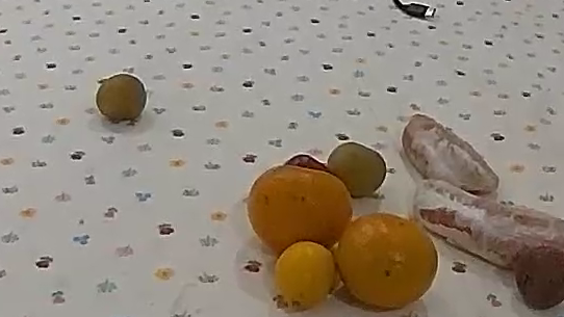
To reach the green fruit at (119, 96), the small yellow citrus at (303, 273) would have to move horizontally in the image, toward the left.
If the robot picked up the green fruit at (119, 96), it would carry it to the small orange at (384, 255) by moving it to the right in the frame.
Vertical direction of the small orange at (384, 255) from the green fruit at (119, 96) in the frame: down
The way the green fruit at (119, 96) must go, vertically in the frame, to land at the small yellow citrus at (303, 273) is down.
